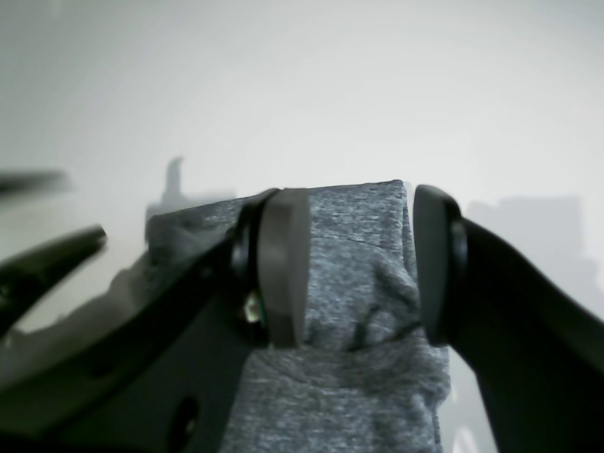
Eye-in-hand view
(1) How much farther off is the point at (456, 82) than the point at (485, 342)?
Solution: 6.9 inches
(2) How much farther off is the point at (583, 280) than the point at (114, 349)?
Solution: 4.7 inches
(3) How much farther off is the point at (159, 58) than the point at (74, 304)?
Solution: 1.8 inches
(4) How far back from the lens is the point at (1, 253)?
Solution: 12.7 inches
